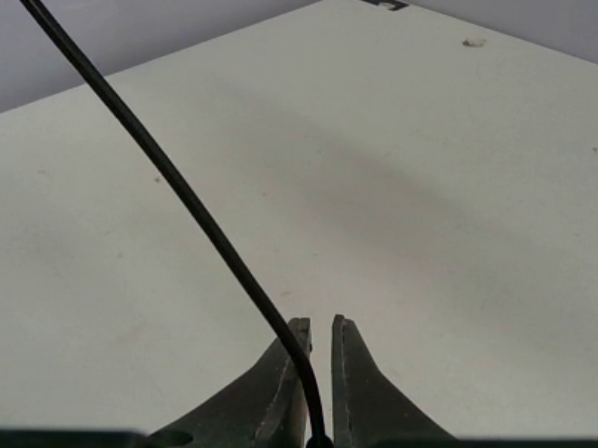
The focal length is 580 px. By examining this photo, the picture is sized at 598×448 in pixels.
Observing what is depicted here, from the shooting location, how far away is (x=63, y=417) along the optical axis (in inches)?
14.05

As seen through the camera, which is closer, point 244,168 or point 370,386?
point 370,386

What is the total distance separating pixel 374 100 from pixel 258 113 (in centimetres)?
12.6

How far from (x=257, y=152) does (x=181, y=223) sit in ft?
0.390

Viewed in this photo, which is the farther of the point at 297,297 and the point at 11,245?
the point at 11,245

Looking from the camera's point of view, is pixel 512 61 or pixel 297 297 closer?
pixel 297 297

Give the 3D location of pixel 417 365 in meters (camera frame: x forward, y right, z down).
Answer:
(0.359, 0.076, 0.090)

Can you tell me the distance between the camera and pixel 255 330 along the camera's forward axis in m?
0.398

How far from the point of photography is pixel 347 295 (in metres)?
0.413

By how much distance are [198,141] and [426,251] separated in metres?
0.275

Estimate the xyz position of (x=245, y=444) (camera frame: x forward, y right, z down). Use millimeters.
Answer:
(74, -7, 28)

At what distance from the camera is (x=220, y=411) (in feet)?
0.288

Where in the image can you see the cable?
(166, 174)

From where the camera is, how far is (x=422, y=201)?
0.493 meters

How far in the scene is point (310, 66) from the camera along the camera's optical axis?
0.723 m

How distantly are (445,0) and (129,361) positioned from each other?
661 millimetres

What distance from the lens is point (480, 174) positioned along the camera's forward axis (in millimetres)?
515

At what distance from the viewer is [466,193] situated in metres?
0.495
